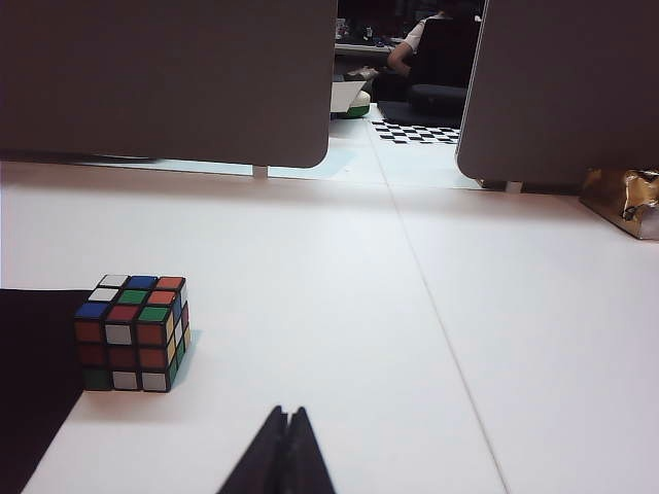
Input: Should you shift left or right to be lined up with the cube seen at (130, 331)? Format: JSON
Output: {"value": "left"}
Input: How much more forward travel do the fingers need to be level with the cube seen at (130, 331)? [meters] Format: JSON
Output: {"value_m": 0.158}
